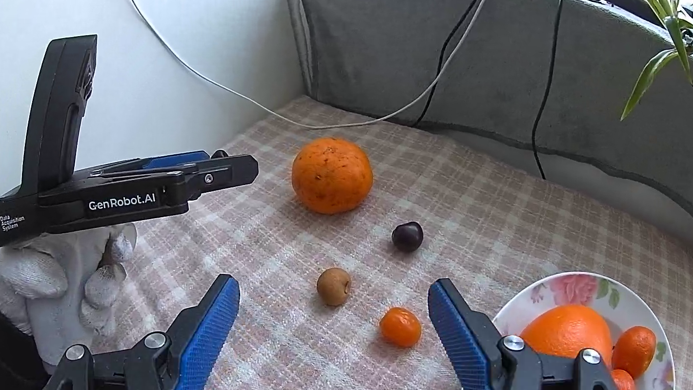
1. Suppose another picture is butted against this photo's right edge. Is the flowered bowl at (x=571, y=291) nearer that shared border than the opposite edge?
yes
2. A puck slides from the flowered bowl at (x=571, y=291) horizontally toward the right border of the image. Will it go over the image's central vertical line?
no
